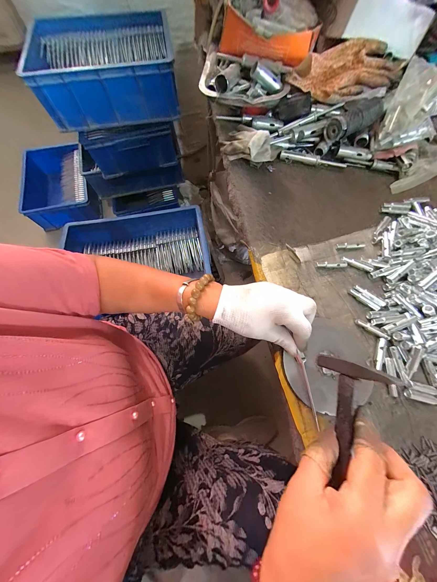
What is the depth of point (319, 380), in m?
0.287
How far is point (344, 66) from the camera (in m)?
0.374
